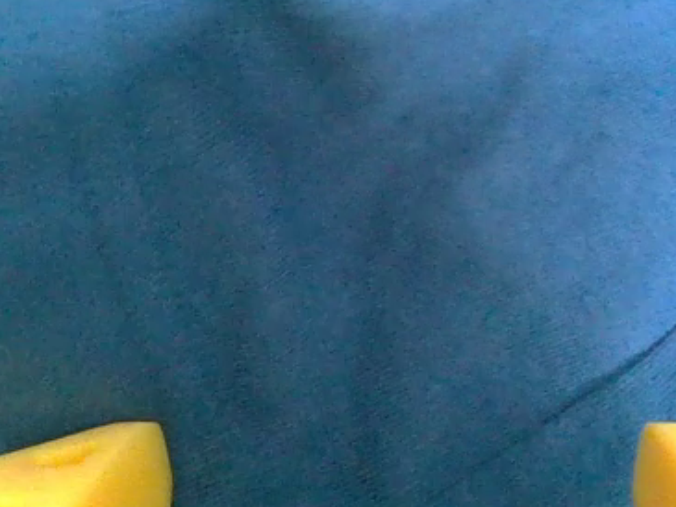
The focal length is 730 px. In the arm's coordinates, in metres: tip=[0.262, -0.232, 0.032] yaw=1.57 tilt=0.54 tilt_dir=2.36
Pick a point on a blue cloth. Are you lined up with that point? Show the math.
Blue cloth: at (469, 154)
Going straight down, the gripper lands at: (359, 420)
Offset right in the picture ≈ 0.017 m
Offset up in the picture ≈ 0.039 m
Picture right, in the arm's axes = (cos(yaw), sin(yaw)) = (cos(1.57), sin(1.57)) = (0.001, 1.000)
Picture up, in the arm's axes = (-sin(yaw), cos(yaw)) = (-1.000, 0.001)
Move = offset right * picture right + offset up * picture up = 0.017 * (0.001, 1.000) + 0.039 * (-1.000, 0.001) = (-0.039, 0.017) m
New position = tip + move = (0.262, -0.232) + (-0.039, 0.017) = (0.223, -0.215) m
Length of the move = sqrt((-0.039)^2 + 0.017^2) = 0.043 m
Lined up (within 0.02 m)? 0.043 >= 0.02, so no
